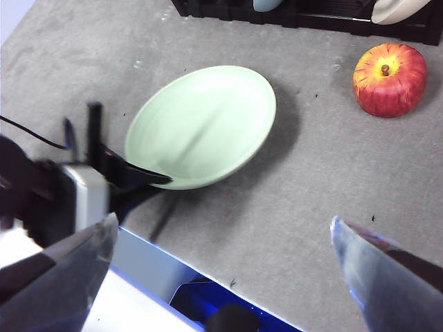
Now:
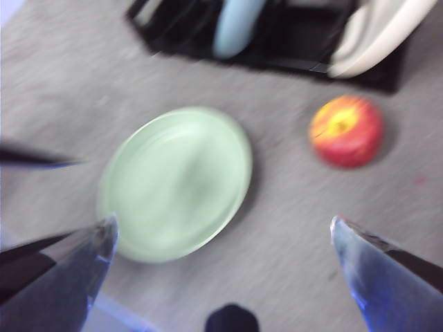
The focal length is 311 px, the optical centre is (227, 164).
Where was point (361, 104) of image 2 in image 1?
[406, 48]
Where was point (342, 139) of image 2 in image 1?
[387, 83]
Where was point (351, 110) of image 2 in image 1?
[396, 53]
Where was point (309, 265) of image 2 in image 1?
[348, 211]
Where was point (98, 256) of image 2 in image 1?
on the gripper
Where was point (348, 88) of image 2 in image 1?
[389, 38]
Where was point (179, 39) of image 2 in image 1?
out of view
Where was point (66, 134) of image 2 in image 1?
[104, 96]
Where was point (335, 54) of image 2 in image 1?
[375, 5]
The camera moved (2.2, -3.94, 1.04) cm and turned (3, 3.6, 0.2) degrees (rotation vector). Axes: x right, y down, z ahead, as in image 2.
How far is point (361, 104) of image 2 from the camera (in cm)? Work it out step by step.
In image 1: (406, 48)
Lens distortion: small
Corrected for the turn = (406, 48) rotated by (-3, -3.6, -0.2) degrees = (378, 69)
Parallax in y = 69 − 104 = -35 px
Pixels from centre = 69 − 164 = -95 px
Depth = (focal length × move down − pixels from centre × move ahead) ÷ parallax = (311 × (-3.94) − (-95) × 1.04) ÷ (-35) = (-1225.34 − (-98.8)) ÷ (-35) = -1126.54 ÷ (-35) = 32.2 cm
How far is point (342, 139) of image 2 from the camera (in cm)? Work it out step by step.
In image 1: (387, 83)
Lens distortion: small
Corrected for the turn = (387, 83) rotated by (-3, -3.6, -0.2) degrees = (361, 102)
Parallax in y = 102 − 139 = -37 px
Pixels from centre = 102 − 164 = -62 px
Depth = (focal length × move down − pixels from centre × move ahead) ÷ parallax = (311 × (-3.94) − (-62) × 1.04) ÷ (-37) = (-1225.34 − (-64.48)) ÷ (-37) = -1160.86 ÷ (-37) = 31.4 cm
